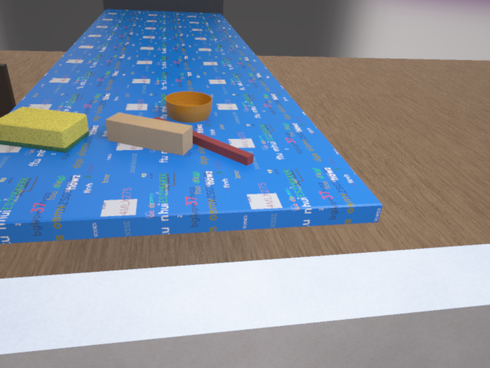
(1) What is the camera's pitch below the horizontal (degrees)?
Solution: 30
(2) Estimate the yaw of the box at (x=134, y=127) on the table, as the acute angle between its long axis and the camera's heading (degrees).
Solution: 74
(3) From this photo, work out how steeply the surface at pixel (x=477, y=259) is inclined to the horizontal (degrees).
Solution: 0
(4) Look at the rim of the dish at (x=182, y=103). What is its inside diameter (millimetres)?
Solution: 82
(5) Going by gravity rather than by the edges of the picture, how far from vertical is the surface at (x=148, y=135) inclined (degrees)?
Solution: 0
